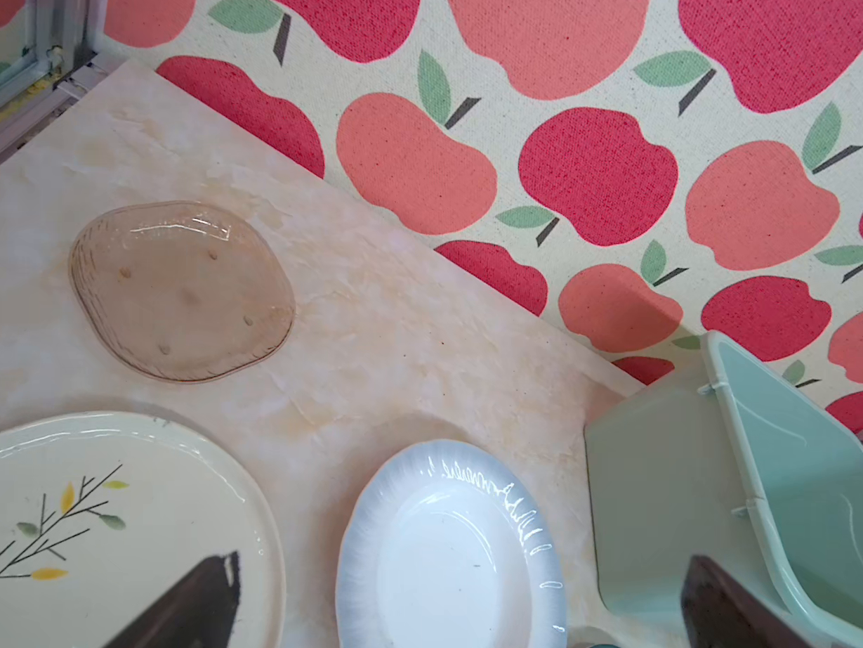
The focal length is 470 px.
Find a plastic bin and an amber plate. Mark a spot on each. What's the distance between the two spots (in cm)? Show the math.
Plastic bin: pixel (731, 474), depth ≈ 40.9 cm
Amber plate: pixel (183, 292), depth ≈ 37.4 cm
Difference in the image plane ≈ 47.8 cm
Depth difference = 40.9 - 37.4 = 3.5 cm
Total distance = √(difference in the image plane² + depth difference²) = √(47.8² + 3.5²) = 47.9 cm
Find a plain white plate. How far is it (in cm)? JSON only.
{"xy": [450, 591], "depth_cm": 38.8}
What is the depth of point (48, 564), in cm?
25.6
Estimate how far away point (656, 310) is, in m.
0.662
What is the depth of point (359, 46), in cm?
44.3
